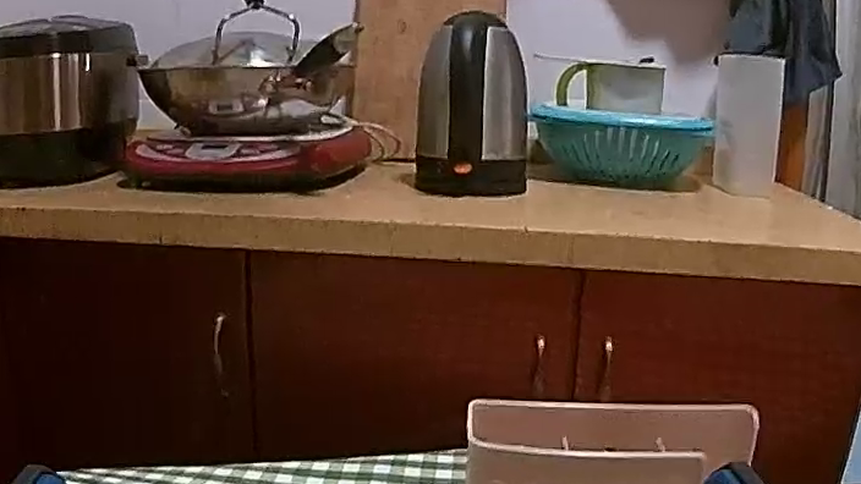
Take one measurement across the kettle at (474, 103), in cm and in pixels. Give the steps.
Real size ≈ 13.9 cm
Edges: (418, 101), (526, 105)
Apparent size = √((526 - 418)² + (105 - 101)²) = 108 px
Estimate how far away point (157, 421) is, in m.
0.90
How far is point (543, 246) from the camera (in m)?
0.76
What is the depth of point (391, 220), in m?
0.79
